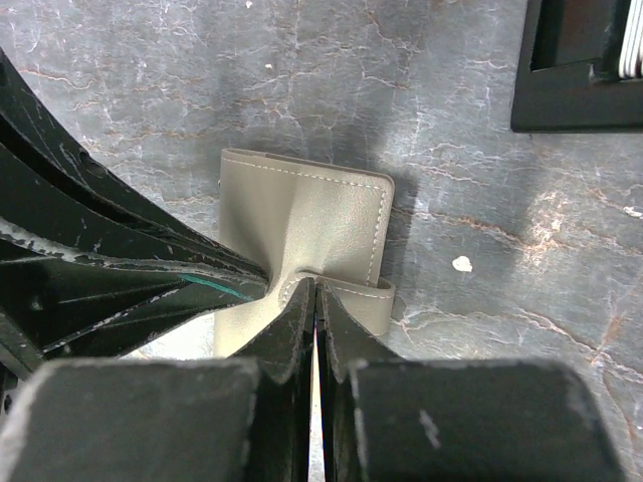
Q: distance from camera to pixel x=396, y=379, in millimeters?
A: about 33 mm
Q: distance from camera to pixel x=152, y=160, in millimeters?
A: about 202 mm
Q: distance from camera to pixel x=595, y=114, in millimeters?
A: about 83 mm
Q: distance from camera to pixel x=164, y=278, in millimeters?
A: about 134 mm
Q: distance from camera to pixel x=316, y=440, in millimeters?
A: about 80 mm
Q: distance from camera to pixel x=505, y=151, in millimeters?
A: about 136 mm
